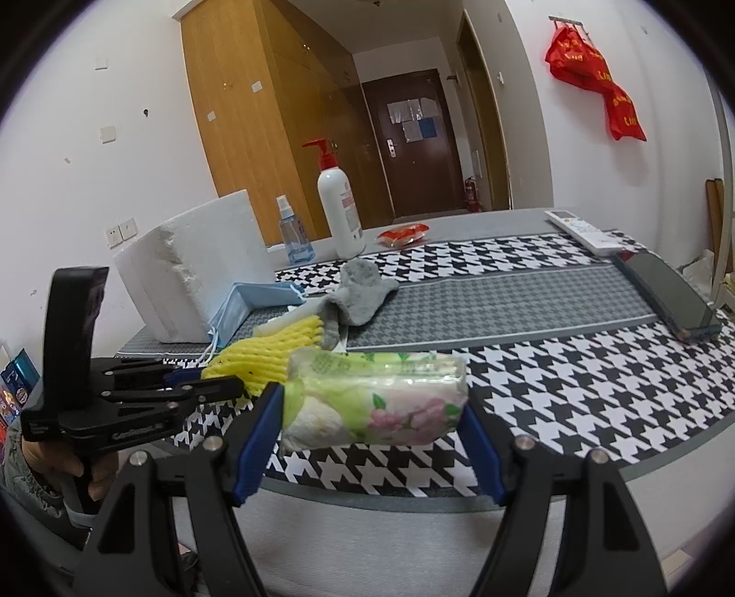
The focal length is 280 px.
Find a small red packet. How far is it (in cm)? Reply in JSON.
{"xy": [399, 237], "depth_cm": 41.7}
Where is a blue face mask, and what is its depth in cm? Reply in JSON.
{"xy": [246, 297], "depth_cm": 34.8}
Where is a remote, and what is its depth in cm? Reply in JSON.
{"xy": [601, 243], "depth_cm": 25.5}
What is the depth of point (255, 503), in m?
0.13
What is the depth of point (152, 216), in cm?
103.9
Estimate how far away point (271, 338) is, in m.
0.21
